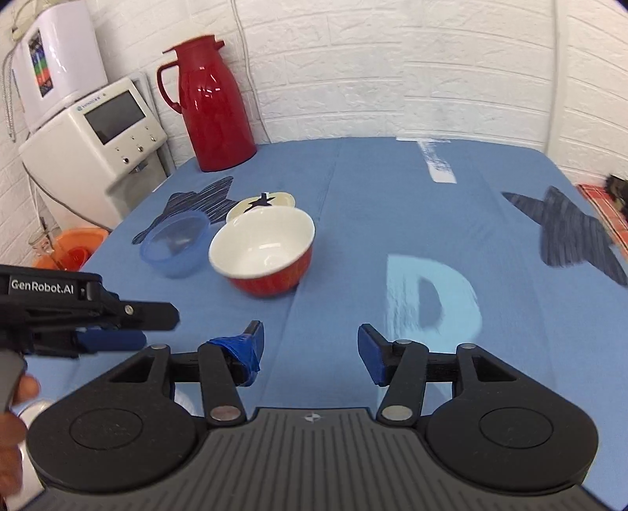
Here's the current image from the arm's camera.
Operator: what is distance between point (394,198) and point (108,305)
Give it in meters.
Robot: 0.378 meters
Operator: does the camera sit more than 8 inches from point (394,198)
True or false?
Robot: true
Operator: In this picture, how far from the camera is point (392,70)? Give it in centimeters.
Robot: 49.3 centimeters
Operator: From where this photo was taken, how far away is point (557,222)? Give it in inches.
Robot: 12.4 inches
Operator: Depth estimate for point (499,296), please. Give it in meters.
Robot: 0.254 meters
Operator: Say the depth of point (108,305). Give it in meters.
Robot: 0.114 meters
